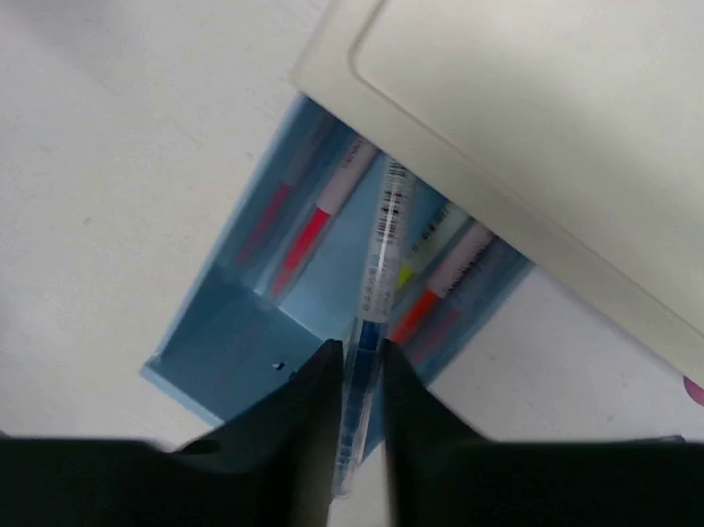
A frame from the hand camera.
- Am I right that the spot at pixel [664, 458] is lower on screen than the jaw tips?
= yes
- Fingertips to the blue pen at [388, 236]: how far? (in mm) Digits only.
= 34
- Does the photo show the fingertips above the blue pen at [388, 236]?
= no
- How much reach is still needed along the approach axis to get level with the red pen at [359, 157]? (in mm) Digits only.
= 79
